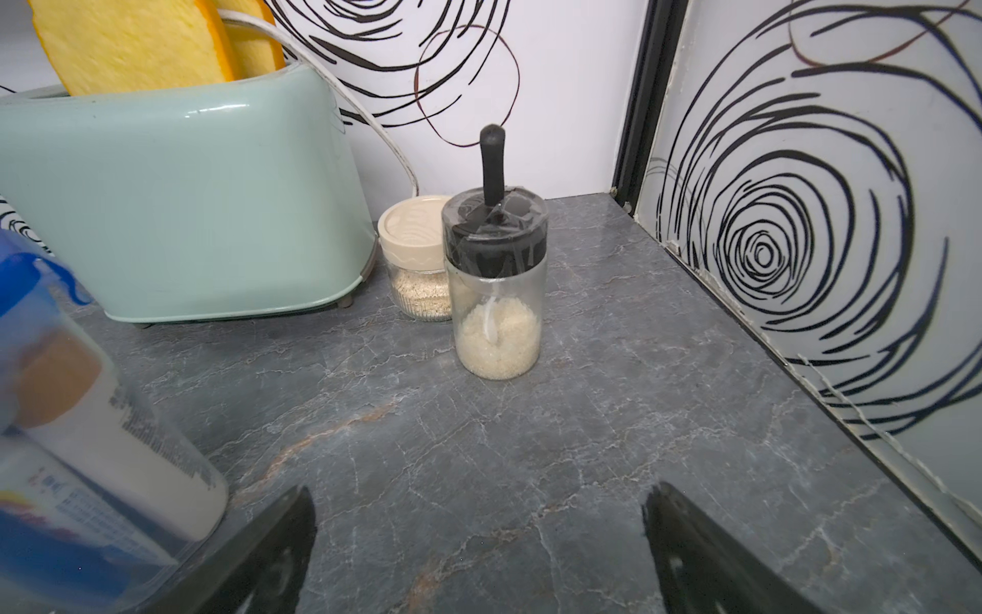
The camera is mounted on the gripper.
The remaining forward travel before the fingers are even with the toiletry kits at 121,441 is 3.2cm.
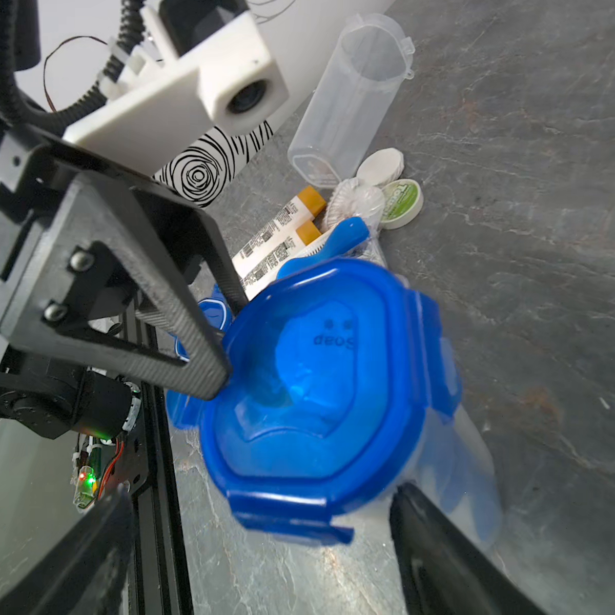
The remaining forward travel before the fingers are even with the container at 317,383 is 2.4cm.
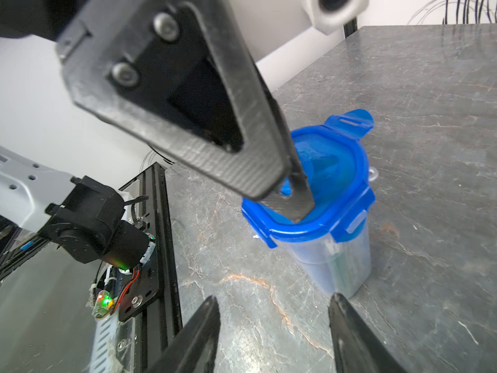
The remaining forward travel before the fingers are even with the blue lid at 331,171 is 5.9cm.
